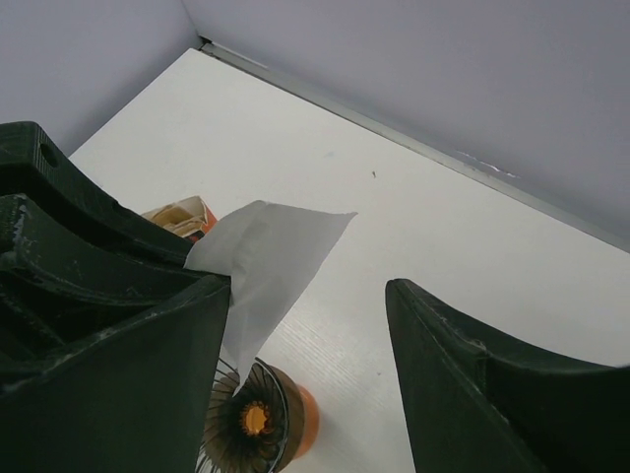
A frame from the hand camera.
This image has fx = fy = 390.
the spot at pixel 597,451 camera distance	2 in
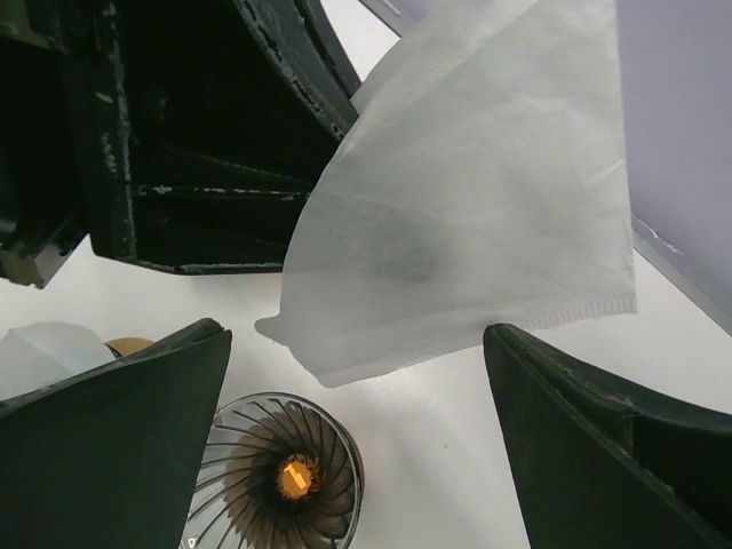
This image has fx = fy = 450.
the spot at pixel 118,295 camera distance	20 in
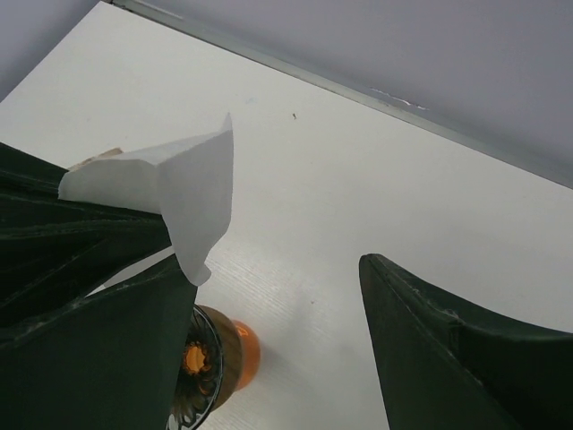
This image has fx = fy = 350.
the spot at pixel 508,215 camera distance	19 in
